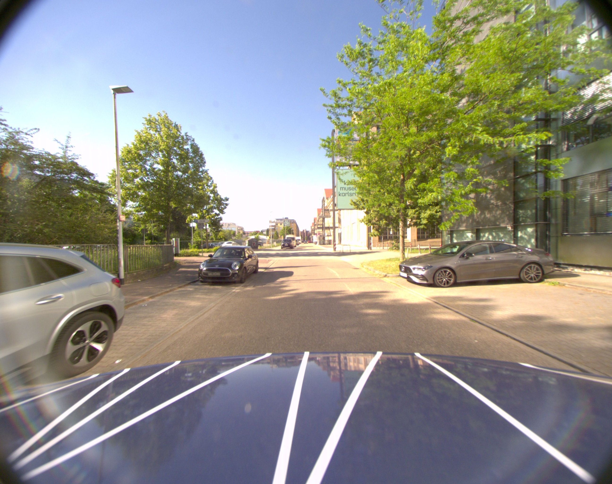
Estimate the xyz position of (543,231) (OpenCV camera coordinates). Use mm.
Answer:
(10072, -554, 9143)

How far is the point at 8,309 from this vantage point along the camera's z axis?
229 cm

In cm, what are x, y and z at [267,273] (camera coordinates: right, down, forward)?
(-227, 162, 1220)

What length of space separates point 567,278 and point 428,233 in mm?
28853

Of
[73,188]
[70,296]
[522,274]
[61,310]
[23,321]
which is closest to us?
[23,321]

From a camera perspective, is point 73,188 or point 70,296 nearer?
point 70,296

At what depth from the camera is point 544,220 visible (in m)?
9.16

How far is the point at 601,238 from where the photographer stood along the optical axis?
754 cm

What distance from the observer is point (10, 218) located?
7.94m

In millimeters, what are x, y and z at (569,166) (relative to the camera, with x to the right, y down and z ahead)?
(8535, -2525, 7004)

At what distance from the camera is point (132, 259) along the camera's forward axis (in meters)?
9.97

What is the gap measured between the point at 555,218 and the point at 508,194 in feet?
6.39

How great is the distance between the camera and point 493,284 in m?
7.28

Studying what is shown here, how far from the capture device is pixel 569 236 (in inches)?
334

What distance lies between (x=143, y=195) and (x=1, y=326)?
2351 cm

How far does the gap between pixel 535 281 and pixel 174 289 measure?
39.1 feet

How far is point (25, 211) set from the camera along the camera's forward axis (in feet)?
25.5

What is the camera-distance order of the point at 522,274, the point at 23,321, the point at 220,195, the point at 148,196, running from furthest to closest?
the point at 220,195
the point at 148,196
the point at 522,274
the point at 23,321

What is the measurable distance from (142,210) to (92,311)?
813 inches

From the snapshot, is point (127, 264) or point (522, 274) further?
point (127, 264)

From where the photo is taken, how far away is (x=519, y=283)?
717 centimetres

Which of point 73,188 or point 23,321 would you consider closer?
point 23,321

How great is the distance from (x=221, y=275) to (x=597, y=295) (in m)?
10.8
